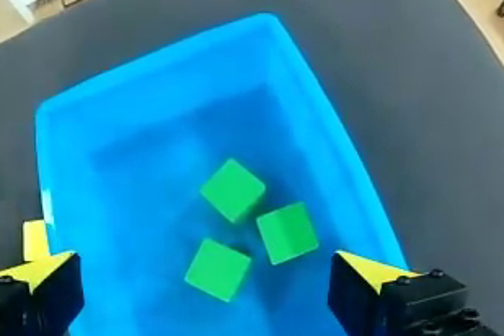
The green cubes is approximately 32 millimetres in width.
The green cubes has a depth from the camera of 186 millimetres.
